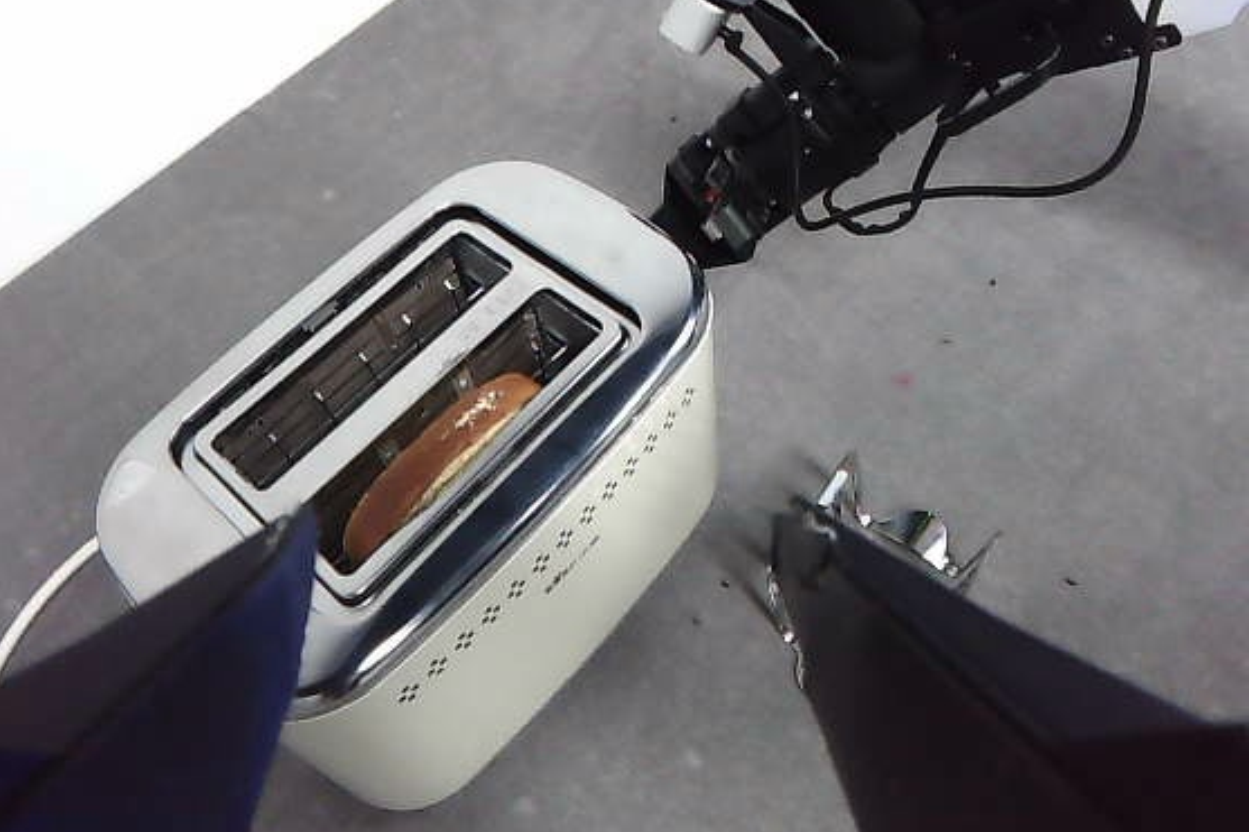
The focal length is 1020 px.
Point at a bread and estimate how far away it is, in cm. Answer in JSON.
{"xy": [420, 474], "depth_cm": 38.6}
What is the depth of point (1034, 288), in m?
0.601
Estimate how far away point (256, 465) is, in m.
0.409
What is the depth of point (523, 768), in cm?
48.8
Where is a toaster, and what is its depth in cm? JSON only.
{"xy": [514, 272], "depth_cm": 43.6}
